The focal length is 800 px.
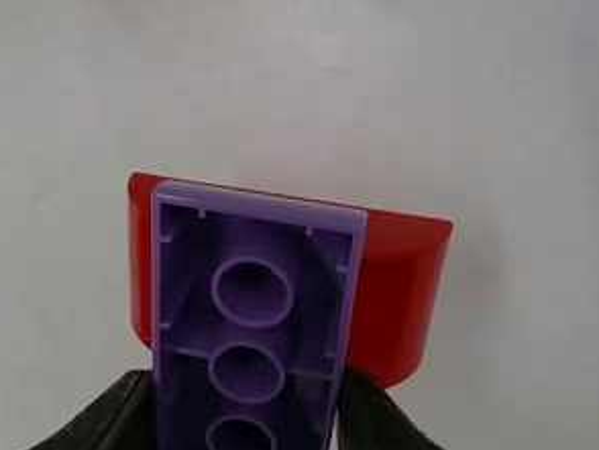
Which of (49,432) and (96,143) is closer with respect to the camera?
(96,143)

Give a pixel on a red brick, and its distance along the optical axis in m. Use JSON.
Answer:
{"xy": [404, 292], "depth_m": 0.143}

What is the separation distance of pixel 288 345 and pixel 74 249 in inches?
4.11

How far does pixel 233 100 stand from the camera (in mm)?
194

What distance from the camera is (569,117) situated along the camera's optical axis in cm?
18.0

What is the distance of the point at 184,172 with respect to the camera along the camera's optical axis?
20.0 cm

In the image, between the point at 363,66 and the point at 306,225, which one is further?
the point at 363,66

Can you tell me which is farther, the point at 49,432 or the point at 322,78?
the point at 49,432

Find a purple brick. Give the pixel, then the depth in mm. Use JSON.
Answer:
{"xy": [247, 353], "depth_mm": 131}

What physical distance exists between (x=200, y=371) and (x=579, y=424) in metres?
0.110

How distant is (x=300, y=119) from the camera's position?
192 mm

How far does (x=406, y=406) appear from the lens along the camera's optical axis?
0.205 meters

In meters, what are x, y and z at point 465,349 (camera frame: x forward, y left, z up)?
(0.198, -0.041, -0.031)

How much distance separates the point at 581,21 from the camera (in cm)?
17.5

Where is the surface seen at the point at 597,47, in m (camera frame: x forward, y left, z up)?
(0.176, -0.064, 0.037)

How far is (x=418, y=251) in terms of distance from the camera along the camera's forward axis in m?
0.141

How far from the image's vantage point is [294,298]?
0.124 meters

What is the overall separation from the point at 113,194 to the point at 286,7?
6.4 cm

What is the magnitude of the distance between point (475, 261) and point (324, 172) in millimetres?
42
